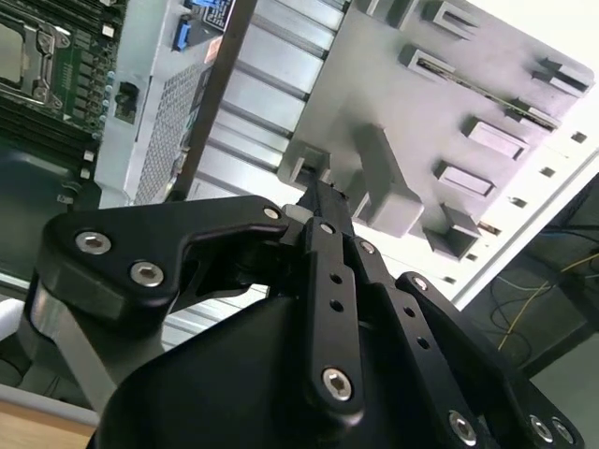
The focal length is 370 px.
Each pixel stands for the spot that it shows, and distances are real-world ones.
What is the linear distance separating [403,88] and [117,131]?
0.24 m

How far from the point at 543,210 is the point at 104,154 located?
41.5 centimetres

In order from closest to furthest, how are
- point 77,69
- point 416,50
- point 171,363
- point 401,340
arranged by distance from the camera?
1. point 171,363
2. point 401,340
3. point 416,50
4. point 77,69

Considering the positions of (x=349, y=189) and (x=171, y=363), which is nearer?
(x=171, y=363)

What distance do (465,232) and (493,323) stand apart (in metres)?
1.49

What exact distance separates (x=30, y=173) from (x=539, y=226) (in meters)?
0.52

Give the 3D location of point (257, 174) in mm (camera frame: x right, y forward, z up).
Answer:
(-41, 381, 49)

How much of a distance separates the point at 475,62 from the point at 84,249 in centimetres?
33.7

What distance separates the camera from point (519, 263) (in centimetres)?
140.3

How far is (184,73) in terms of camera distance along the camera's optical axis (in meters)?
0.23

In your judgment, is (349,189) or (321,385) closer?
(321,385)

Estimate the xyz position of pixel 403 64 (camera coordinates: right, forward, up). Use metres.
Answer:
(0.089, 0.311, 0.134)

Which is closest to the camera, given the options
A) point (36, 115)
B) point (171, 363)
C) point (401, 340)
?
point (171, 363)

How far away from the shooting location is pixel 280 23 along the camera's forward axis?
12.09 inches

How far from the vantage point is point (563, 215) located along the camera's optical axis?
4.182 feet

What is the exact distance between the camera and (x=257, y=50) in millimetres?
318

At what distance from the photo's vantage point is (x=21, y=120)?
1.111ft

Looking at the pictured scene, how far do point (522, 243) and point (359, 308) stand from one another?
15.23 inches

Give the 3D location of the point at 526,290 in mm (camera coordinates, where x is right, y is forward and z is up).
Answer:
(929, 1494, -277)

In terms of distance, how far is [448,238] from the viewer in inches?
15.59

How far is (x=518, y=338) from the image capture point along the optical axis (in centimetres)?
164.0

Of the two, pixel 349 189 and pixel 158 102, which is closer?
pixel 158 102

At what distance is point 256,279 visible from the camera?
11.0cm
